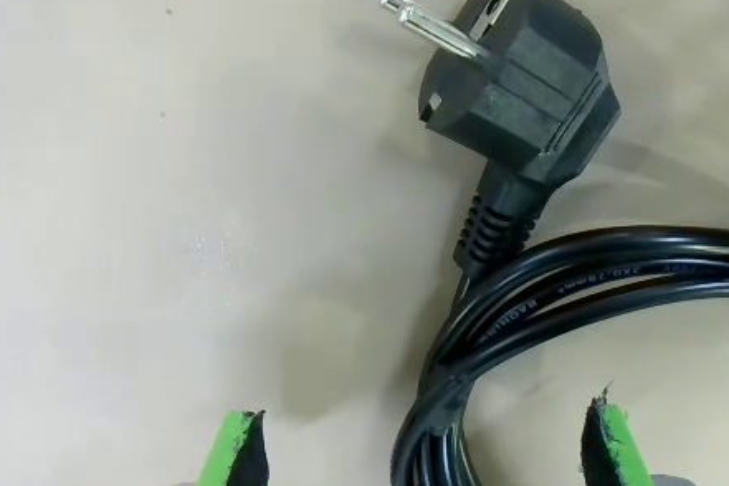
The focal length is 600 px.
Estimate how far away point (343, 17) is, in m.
0.13
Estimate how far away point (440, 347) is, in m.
0.15
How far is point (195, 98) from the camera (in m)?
0.14
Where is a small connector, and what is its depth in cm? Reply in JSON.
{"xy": [516, 88], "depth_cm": 10.7}
